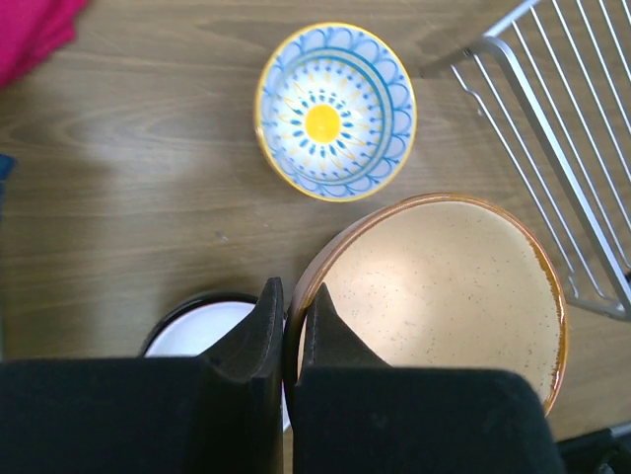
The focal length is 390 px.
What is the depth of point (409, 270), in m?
0.16
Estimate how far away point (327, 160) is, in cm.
31.9
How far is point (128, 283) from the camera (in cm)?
31.3
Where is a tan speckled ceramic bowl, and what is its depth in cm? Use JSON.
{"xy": [439, 278], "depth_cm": 15.8}
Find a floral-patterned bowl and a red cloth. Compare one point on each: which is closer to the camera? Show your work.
Floral-patterned bowl: pixel (336, 106), depth ~ 31.6 cm
Red cloth: pixel (35, 27), depth ~ 25.3 cm
Comparison: 25.3 < 31.6
Answer: red cloth
